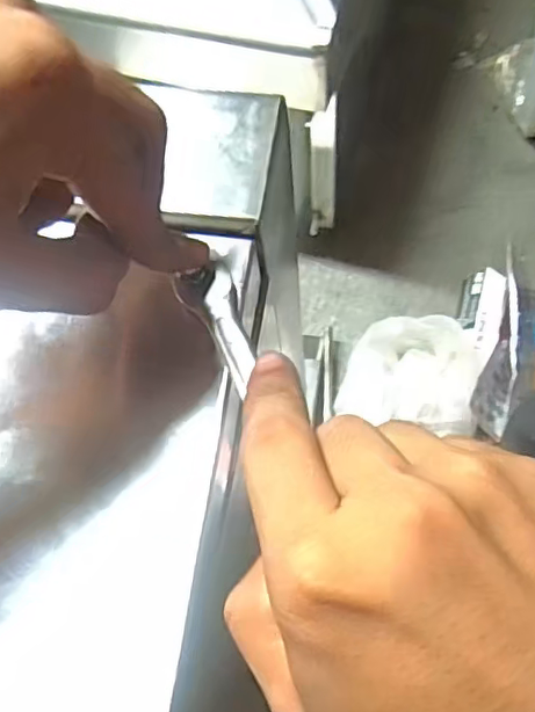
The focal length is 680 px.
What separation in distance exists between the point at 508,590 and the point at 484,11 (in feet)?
3.574

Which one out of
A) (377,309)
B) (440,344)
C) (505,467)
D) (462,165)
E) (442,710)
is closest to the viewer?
(442,710)

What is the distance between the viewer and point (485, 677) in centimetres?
13.1

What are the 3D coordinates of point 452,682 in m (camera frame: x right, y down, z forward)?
(0.037, 0.066, 0.131)

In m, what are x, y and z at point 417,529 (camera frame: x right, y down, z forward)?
(0.031, 0.036, 0.137)

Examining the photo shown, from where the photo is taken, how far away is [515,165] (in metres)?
0.884

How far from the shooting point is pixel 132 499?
255 millimetres

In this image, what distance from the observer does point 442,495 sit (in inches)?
5.52

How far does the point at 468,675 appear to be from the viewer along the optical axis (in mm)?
131

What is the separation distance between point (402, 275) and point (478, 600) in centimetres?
71.1

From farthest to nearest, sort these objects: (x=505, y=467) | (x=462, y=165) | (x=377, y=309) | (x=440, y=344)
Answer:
1. (x=462, y=165)
2. (x=377, y=309)
3. (x=440, y=344)
4. (x=505, y=467)

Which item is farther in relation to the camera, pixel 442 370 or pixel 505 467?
pixel 442 370

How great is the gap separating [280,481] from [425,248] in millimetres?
715

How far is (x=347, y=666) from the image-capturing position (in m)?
0.136

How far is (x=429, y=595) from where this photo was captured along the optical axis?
5.25 inches

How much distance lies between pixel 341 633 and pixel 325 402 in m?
0.575

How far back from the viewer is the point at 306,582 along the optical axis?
136 mm

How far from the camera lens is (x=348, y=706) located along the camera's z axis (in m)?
0.138

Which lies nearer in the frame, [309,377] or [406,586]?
[406,586]

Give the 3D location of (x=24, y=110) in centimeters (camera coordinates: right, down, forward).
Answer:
(-5.4, -5.5, 16.0)

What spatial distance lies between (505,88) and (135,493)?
2.866 ft

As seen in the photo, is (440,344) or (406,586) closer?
(406,586)

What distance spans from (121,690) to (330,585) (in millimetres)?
121
